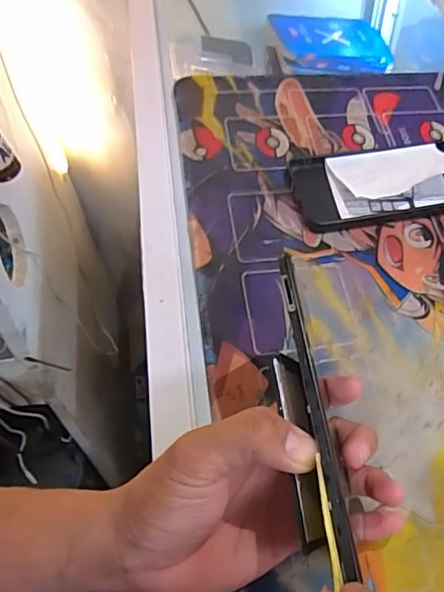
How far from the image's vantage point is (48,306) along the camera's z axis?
0.82m

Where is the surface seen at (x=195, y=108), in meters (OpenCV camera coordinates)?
(-0.019, -0.172, 0.538)

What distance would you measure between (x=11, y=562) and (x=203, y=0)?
0.89 metres

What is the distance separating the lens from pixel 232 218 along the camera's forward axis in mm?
448

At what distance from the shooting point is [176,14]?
903 mm

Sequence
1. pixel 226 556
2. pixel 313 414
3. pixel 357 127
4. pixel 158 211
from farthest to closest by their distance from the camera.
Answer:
pixel 357 127, pixel 158 211, pixel 226 556, pixel 313 414

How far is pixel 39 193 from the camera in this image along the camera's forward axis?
34.96 inches

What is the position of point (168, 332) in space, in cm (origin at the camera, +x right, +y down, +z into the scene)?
(-3.5, 2.9, 38.7)

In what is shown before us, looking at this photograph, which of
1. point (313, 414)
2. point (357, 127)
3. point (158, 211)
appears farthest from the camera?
point (357, 127)

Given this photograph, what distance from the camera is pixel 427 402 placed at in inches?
13.13

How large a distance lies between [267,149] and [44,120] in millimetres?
658

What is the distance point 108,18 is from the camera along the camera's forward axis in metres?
0.90

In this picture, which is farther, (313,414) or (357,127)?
(357,127)

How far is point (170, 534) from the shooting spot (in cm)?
23.5

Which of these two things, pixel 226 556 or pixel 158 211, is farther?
pixel 158 211

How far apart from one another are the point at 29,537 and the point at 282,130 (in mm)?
395

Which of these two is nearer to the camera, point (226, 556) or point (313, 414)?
point (313, 414)

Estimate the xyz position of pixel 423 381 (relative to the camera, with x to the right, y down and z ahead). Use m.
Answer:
(0.141, 0.060, 0.343)

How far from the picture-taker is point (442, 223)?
1.423 feet

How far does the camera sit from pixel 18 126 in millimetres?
854

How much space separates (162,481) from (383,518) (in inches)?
5.00

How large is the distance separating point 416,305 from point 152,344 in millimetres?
199

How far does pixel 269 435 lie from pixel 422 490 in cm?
14.0
